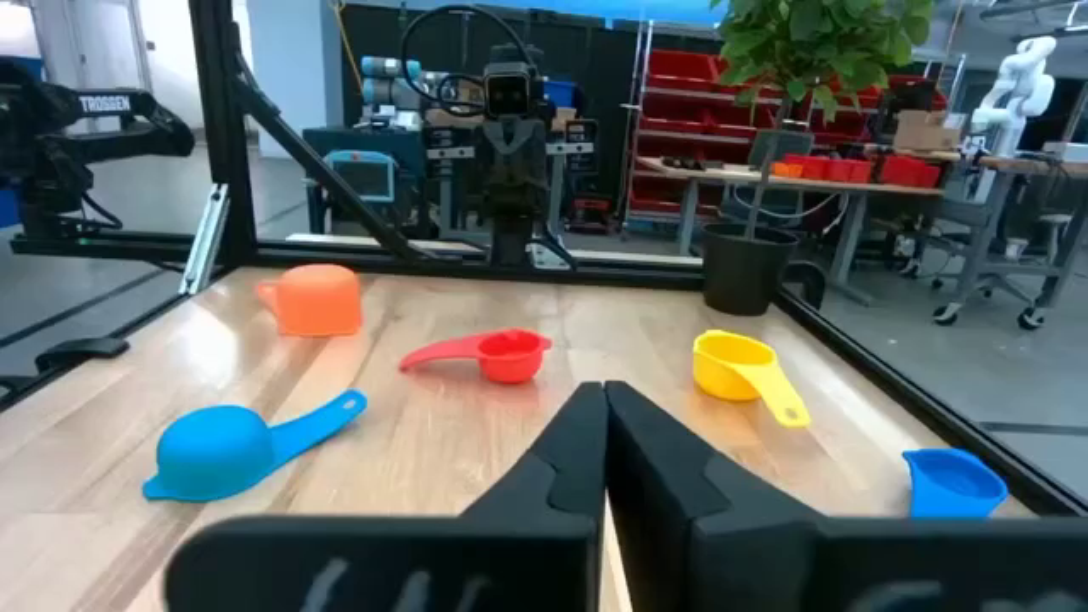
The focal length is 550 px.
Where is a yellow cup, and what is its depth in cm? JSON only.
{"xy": [738, 373], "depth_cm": 44.4}
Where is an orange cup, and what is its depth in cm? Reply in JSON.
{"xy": [311, 300], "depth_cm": 51.8}
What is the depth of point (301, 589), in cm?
3.7
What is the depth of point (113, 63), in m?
4.035
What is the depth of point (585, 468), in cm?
6.9
